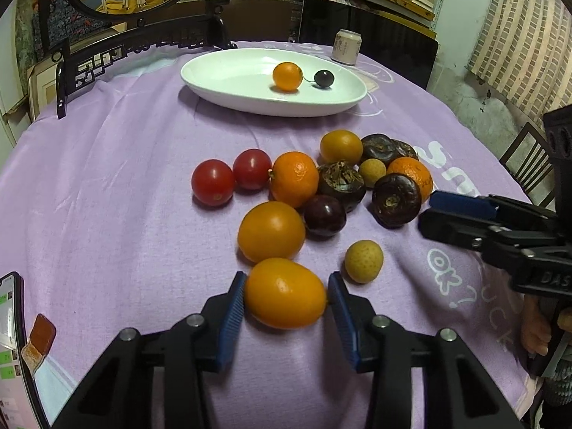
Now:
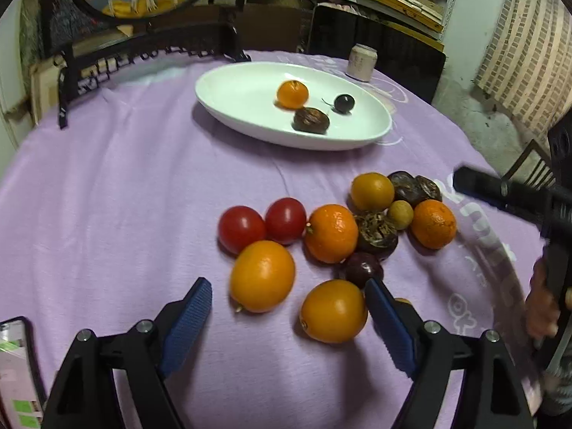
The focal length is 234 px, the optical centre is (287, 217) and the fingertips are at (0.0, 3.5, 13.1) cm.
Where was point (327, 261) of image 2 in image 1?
[288, 203]
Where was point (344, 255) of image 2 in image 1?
[303, 197]
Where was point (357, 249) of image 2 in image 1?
[318, 192]
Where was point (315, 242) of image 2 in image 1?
[276, 185]
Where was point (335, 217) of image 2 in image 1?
[294, 160]
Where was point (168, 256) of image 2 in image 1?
[144, 206]
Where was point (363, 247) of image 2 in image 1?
[326, 191]
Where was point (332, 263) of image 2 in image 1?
[293, 205]
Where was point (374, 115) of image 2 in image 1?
[350, 86]
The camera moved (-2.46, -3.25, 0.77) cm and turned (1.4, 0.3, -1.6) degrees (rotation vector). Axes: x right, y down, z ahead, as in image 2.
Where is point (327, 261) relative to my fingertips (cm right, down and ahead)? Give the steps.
In image 1: (288, 203)
Lens distortion: small
Corrected for the turn = (288, 203) rotated by (-1.4, -0.3, 1.6) degrees = (287, 209)
Disparity in y = 209 - 261 = -52 px
Pixels from centre = 209 - 217 = -8 px
Depth = (focal length * move down - pixels from centre * move ahead) / disparity = (234 * (-3.25) - (-8) * 0.77) / (-52) = (-760.5 - (-6.16)) / (-52) = -754.34 / (-52) = 14.5 cm
Right of the camera = (x - centre x) * depth / focal length = (327 - 287) * 14.5 / 234 = 2.5 cm
Down from the camera = (y - centre y) * depth / focal length = (261 - 217) * 14.5 / 234 = 2.7 cm
Offset = (right, down, depth) - fingertips = (2.5, 2.7, 14.5) - (0.0, 3.5, 13.1) = (2.5, -0.8, 1.4) cm
Between the fingers? no
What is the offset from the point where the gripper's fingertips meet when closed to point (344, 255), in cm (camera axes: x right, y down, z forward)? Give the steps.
In image 1: (303, 197)
Lens distortion: small
Corrected for the turn = (303, 197) rotated by (-1.4, -0.3, 1.6) degrees = (302, 203)
Disparity in y = 203 - 255 = -52 px
Pixels from centre = 203 - 217 = -14 px
Depth = (focal length * move down - pixels from centre * move ahead) / disparity = (234 * (-3.25) - (-14) * 0.77) / (-52) = (-760.5 - (-10.78)) / (-52) = -749.72 / (-52) = 14.4 cm
Right of the camera ~ 3.6 cm
Down from the camera ~ 2.5 cm
Offset = (right, down, depth) - fingertips = (3.6, 2.5, 14.4) - (0.0, 3.5, 13.1) = (3.6, -1.0, 1.3) cm
Between the fingers? no
